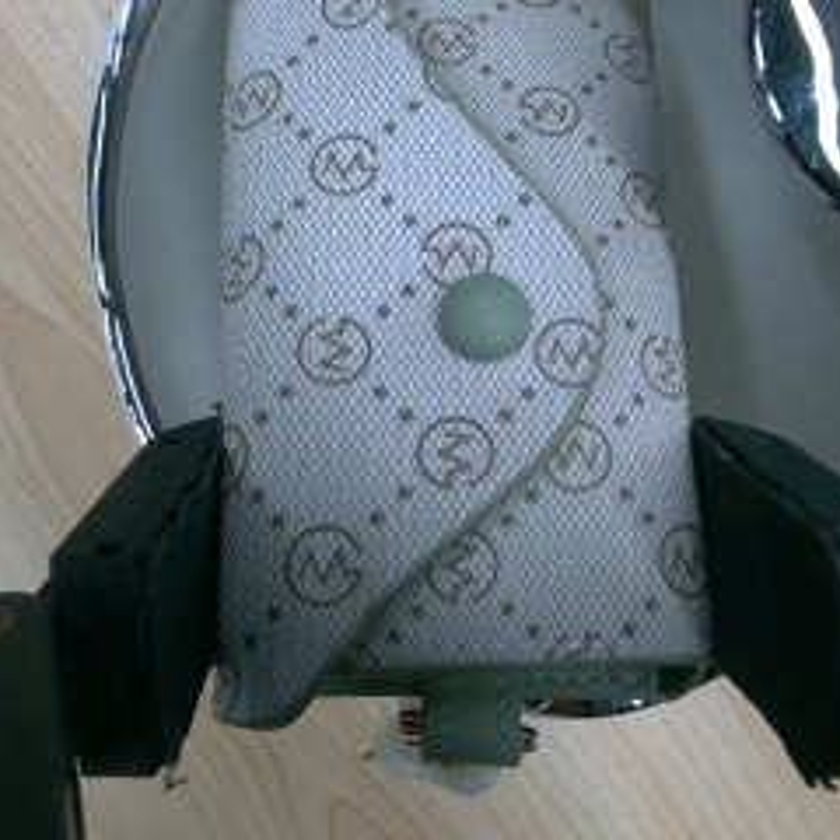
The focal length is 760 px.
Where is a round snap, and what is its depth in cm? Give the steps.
Pixel: (484, 320)
Opposite edges: (439, 318), (530, 318)
Span in pixels = 530 - 439 = 91 px
Real span: about 1.0 cm
Depth = focal length * real span / span in pixels = 760 * 1.0 / 91 = 8.4 cm
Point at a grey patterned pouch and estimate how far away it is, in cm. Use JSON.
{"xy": [358, 246], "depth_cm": 8.8}
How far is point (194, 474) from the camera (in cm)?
8.0
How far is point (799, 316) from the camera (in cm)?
11.8
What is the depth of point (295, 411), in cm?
8.5
